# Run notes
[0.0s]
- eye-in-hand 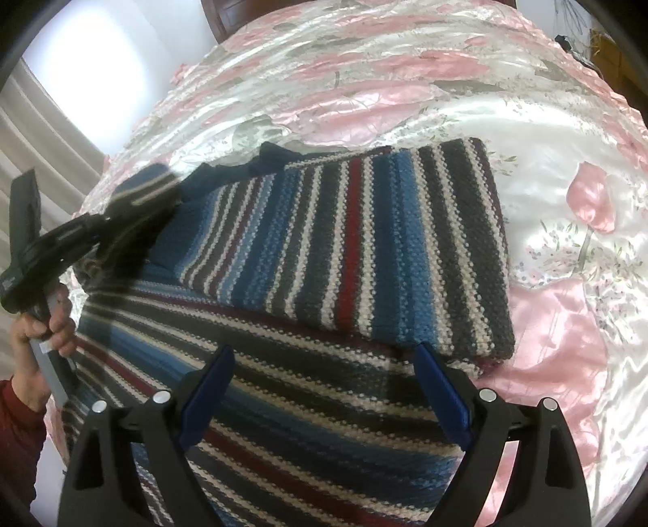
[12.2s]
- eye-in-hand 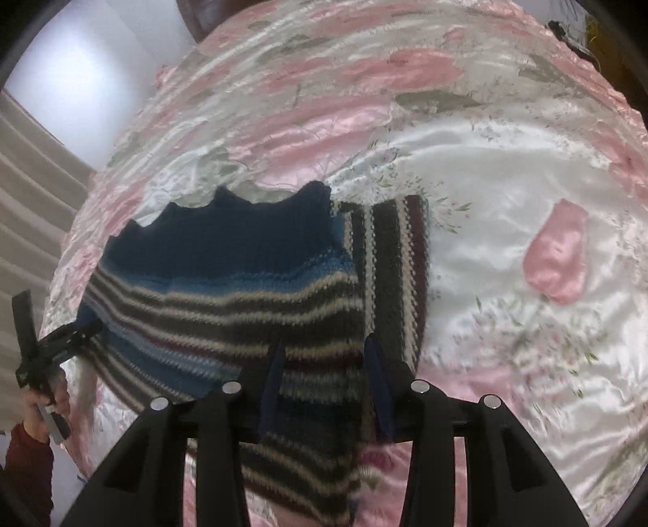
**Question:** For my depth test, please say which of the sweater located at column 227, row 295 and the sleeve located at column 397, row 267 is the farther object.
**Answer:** sweater

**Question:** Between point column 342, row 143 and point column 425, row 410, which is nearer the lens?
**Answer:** point column 425, row 410

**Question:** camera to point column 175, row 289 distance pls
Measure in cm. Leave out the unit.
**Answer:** 23.2

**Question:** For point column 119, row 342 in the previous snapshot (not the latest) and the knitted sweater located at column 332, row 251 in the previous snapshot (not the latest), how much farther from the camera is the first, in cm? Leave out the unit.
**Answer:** 3.2

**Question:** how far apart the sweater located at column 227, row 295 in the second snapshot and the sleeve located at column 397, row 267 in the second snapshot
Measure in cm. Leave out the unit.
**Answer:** 14.6

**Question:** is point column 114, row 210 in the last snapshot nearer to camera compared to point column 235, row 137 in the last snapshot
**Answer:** no

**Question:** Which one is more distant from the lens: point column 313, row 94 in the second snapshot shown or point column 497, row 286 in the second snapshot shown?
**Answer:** point column 313, row 94 in the second snapshot shown

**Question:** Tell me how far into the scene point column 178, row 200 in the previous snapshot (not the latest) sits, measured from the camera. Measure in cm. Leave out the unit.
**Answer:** 29.8

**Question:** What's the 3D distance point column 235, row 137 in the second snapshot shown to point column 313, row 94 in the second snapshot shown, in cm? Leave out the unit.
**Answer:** 14.2

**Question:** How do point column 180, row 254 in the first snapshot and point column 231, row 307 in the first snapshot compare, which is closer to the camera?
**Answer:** point column 231, row 307 in the first snapshot

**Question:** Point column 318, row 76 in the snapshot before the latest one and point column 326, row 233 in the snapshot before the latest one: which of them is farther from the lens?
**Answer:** point column 318, row 76 in the snapshot before the latest one

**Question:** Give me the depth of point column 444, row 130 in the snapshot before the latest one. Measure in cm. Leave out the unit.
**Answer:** 20.1

